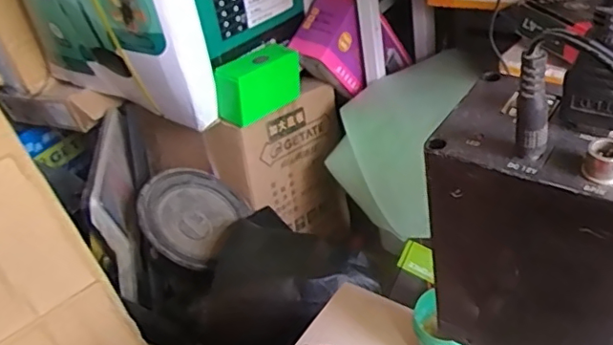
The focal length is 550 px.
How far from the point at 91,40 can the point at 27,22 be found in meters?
0.260

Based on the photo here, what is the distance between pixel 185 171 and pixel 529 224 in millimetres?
924

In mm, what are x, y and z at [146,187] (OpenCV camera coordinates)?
(-265, 23, 966)

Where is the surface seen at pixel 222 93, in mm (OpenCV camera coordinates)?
(-142, -140, 976)

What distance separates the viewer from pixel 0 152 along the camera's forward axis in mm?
782

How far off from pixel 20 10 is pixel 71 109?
0.216 metres

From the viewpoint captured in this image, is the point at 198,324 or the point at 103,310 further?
the point at 198,324

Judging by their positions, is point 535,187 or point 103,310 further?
point 103,310

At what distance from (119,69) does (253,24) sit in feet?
0.858

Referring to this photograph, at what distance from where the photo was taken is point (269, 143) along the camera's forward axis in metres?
1.045

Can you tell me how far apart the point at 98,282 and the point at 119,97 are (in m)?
0.514

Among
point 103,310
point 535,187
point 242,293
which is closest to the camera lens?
point 535,187

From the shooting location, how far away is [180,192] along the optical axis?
1.016 m

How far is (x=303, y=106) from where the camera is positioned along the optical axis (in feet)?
3.508

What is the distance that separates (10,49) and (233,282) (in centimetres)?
74.4

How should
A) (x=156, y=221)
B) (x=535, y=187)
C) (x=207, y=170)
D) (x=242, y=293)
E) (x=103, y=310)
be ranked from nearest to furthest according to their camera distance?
(x=535, y=187)
(x=103, y=310)
(x=242, y=293)
(x=156, y=221)
(x=207, y=170)

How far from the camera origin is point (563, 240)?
150mm

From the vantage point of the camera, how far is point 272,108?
1027 millimetres

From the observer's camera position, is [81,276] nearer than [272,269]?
Yes

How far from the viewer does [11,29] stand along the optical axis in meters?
1.185

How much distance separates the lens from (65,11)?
97.4cm

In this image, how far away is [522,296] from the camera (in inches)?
6.96

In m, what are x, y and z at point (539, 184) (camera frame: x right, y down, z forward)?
(0.063, 0.003, 0.143)
